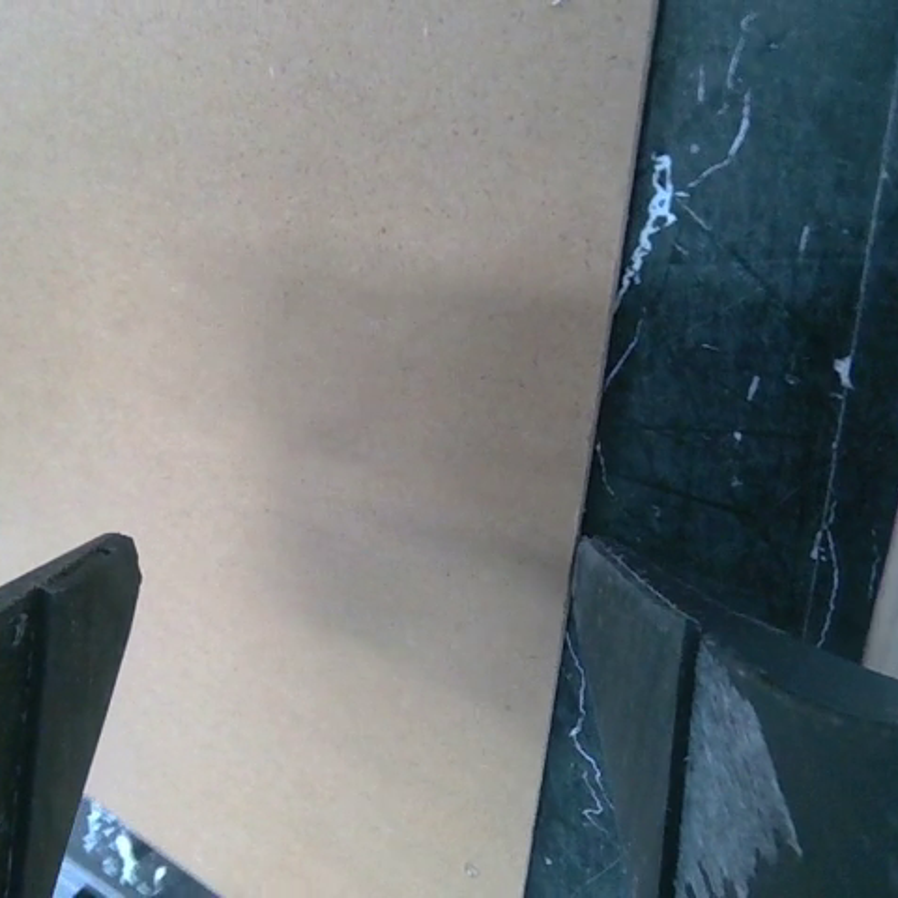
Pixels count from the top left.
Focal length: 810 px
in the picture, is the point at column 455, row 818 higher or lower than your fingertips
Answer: lower
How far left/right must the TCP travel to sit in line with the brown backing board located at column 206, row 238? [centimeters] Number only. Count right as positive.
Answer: -3.1
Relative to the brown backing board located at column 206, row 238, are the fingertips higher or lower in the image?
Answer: lower
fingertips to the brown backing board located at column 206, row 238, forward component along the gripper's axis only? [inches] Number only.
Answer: 2.5
